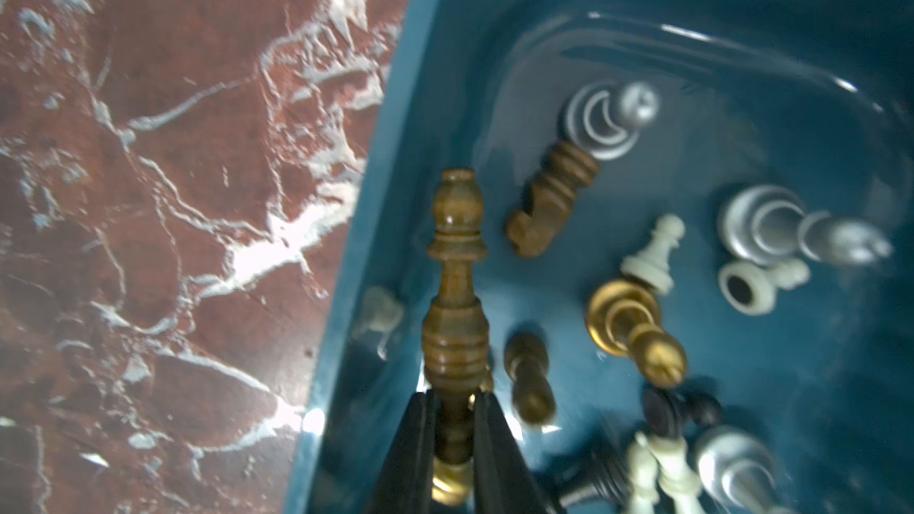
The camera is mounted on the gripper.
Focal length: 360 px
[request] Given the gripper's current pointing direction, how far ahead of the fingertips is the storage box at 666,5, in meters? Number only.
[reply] 0.066
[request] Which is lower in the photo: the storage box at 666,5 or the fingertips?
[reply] the fingertips
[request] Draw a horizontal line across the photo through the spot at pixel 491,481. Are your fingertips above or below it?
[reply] above
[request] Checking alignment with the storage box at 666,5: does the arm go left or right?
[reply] right
